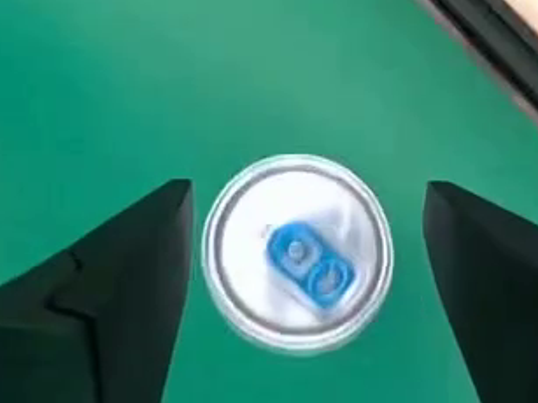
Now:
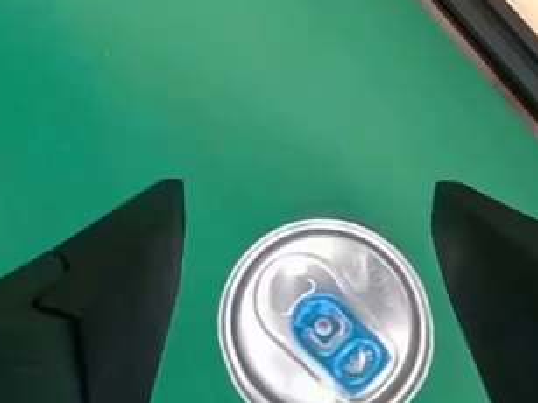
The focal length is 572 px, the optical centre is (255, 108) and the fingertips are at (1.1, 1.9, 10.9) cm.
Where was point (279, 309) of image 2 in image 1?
[257, 235]
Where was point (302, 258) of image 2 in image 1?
[277, 190]
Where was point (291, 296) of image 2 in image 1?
[267, 224]
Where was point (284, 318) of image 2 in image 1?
[262, 243]
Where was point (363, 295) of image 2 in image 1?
[331, 221]
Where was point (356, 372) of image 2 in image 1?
[326, 289]
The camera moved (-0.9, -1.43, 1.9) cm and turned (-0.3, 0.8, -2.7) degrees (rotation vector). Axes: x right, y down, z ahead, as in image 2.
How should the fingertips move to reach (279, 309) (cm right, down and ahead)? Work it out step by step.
In image 1: (257, 235)
Lens distortion: small
With the camera's turn undone = (257, 235) rotated by (0.3, -0.8, 2.7) degrees = (243, 232)
Parallax in y = 232 − 309 = -77 px
Pixels from centre = 232 − 108 = 124 px
Depth = (focal length × move down − pixels from centre × move ahead) / parallax = (572 × (-1.43) − 124 × 1.9) / (-77) = (-817.96 − 235.6) / (-77) = -1053.56 / (-77) = 13.7 cm
Right of the camera = (x − centre x) × depth / focal length = (279 − 255) × 13.7 / 572 = 0.6 cm
Down from the camera = (y − centre y) × depth / focal length = (309 − 108) × 13.7 / 572 = 4.8 cm
From the fingertips = (right, down, depth) − fingertips = (0.6, 4.8, 13.7) − (1.1, 1.9, 10.9) = (-0.5, 2.9, 2.8) cm
Between the fingers? no
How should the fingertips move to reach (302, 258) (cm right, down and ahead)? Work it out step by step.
In image 1: (277, 190)
Lens distortion: small
With the camera's turn undone = (277, 190) rotated by (0.3, -0.8, 2.7) degrees = (265, 188)
Parallax in y = 188 − 258 = -70 px
Pixels from centre = 188 − 108 = 80 px
Depth = (focal length × move down − pixels from centre × move ahead) / parallax = (572 × (-1.43) − 80 × 1.9) / (-70) = (-817.96 − 152) / (-70) = -969.96 / (-70) = 13.9 cm
Right of the camera = (x − centre x) × depth / focal length = (302 − 255) × 13.9 / 572 = 1.1 cm
Down from the camera = (y − centre y) × depth / focal length = (258 − 108) × 13.9 / 572 = 3.6 cm
From the fingertips = (right, down, depth) − fingertips = (1.1, 3.6, 13.9) − (1.1, 1.9, 10.9) = (0.0, 1.7, 3.0) cm
Between the fingers? no
